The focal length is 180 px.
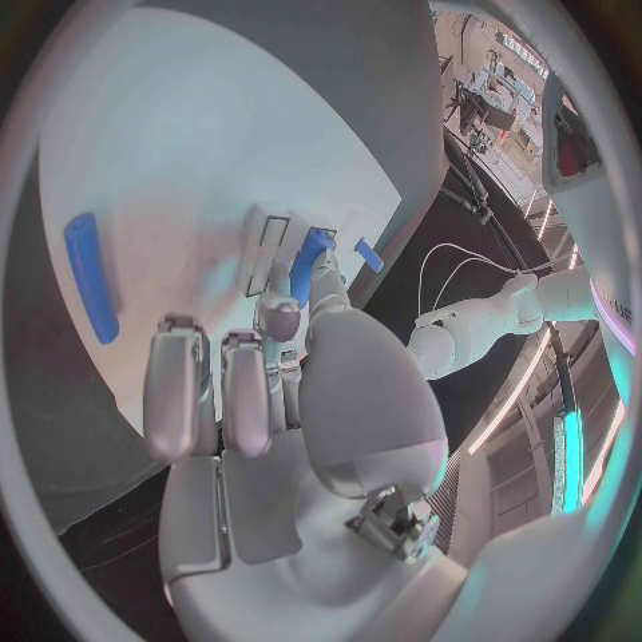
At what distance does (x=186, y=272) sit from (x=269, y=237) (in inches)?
2.14

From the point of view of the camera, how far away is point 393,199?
252mm

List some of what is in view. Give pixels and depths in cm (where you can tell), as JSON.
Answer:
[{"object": "long blue bar", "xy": [90, 274]}, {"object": "board", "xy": [202, 149], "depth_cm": 5.7}]

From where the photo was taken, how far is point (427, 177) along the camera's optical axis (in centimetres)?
31.0

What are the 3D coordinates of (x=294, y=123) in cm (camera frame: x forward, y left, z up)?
(8.0, 1.1, 9.0)

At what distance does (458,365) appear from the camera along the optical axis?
273 millimetres

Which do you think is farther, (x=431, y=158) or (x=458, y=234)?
(x=458, y=234)

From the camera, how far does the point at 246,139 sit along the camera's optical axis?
6.9cm

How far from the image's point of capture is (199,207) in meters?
0.074

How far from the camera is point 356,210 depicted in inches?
7.47

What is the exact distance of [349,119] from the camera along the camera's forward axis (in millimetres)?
101

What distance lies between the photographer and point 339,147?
114mm

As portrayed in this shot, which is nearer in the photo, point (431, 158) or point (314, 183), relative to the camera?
point (314, 183)

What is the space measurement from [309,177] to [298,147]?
0.023 meters

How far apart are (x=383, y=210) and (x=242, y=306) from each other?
0.752 ft

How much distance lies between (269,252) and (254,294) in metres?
0.032

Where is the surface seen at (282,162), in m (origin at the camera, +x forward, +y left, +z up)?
(0.093, 0.019, 0.076)

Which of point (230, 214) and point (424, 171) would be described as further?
point (424, 171)
